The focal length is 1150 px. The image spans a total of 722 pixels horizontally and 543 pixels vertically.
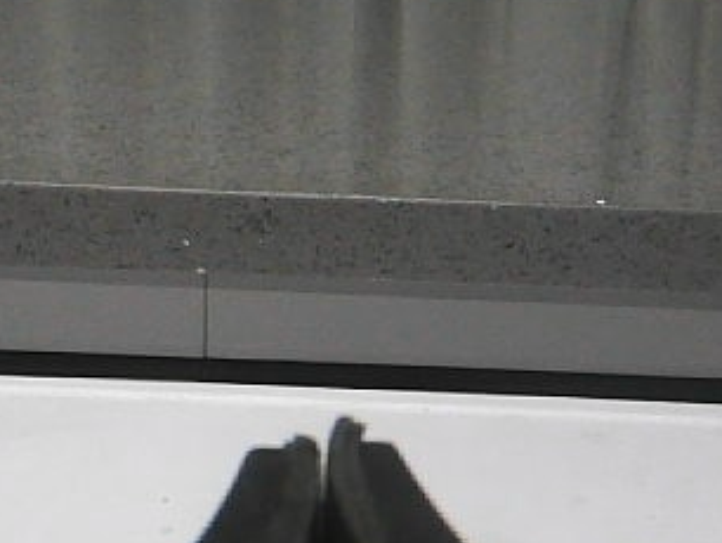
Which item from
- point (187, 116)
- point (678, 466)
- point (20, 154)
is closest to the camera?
point (678, 466)

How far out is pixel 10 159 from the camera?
0.532 meters

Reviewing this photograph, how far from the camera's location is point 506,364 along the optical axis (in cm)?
55.4

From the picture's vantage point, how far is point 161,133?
1.914 ft

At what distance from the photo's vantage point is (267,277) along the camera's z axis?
0.521 metres

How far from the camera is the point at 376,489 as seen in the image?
0.360 feet

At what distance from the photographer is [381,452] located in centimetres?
12.1

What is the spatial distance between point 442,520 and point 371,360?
44.9 centimetres

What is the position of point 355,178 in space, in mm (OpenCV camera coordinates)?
(-3, -43, 528)

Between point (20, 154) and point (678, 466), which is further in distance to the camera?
point (20, 154)

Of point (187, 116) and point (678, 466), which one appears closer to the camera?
point (678, 466)

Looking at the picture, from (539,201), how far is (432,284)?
6.3cm

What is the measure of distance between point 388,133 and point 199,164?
11.2cm

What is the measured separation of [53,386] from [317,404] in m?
0.123

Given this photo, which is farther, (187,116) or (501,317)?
(187,116)

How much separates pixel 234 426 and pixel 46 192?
13.2 cm

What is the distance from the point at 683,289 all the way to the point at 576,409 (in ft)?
0.239

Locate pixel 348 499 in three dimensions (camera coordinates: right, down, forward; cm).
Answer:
(-0.1, 2.1, 10.8)

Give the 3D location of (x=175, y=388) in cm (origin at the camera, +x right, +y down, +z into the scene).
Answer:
(-8.6, 5.4, 53.7)

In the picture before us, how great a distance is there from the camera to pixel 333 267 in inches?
20.31

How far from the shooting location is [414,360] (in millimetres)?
552

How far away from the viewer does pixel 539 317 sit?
0.542 m

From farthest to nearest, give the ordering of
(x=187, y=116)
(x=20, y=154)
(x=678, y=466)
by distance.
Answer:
(x=187, y=116) > (x=20, y=154) > (x=678, y=466)
